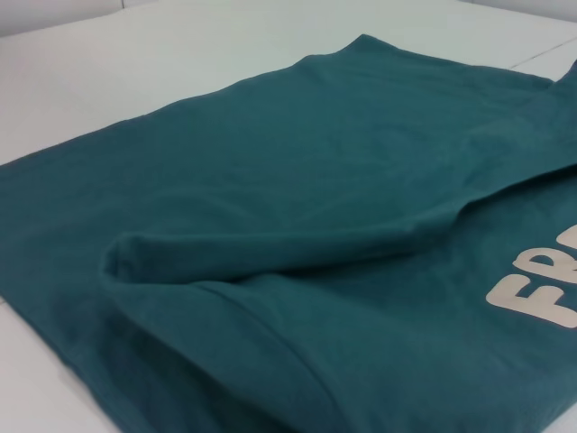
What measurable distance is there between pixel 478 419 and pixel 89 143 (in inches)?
14.91

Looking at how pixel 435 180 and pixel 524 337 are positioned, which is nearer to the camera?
pixel 524 337

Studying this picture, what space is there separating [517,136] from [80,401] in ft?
1.24

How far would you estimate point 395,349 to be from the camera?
0.26m

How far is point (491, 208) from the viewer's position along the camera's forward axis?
0.37 meters

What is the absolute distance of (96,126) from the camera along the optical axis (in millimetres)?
511

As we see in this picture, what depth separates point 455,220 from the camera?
35.7 centimetres

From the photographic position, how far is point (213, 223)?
0.37 m

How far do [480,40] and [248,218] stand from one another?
48.3cm

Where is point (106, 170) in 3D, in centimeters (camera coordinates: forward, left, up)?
(43.6, 13.9, 4.0)

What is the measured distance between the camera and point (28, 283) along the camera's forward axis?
32.4 centimetres

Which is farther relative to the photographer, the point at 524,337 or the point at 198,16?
the point at 198,16

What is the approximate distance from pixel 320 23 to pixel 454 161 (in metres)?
0.44

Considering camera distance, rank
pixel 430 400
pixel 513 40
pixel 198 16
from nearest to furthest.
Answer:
pixel 430 400
pixel 513 40
pixel 198 16

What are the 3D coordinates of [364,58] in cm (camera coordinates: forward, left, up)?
(64.3, -9.6, 18.9)

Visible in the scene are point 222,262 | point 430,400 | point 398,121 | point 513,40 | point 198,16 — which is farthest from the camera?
point 198,16

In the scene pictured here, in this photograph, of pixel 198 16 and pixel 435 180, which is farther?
pixel 198 16

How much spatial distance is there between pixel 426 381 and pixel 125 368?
0.14m

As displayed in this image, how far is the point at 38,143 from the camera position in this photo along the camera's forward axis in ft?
1.59

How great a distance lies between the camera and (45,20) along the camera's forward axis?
32.30 inches

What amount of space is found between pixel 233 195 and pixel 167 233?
0.06 m

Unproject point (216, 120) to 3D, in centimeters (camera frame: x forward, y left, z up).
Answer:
(51.0, 6.1, 9.3)

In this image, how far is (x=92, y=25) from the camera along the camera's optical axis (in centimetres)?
81.2
